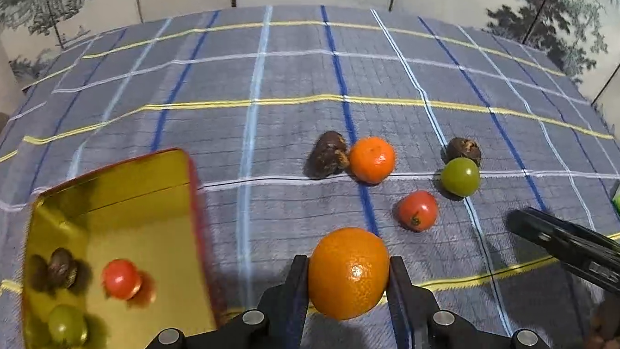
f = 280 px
1. Does the red tomato at (418,207) stretch wider than 8 centimeters? Return a boolean.
false
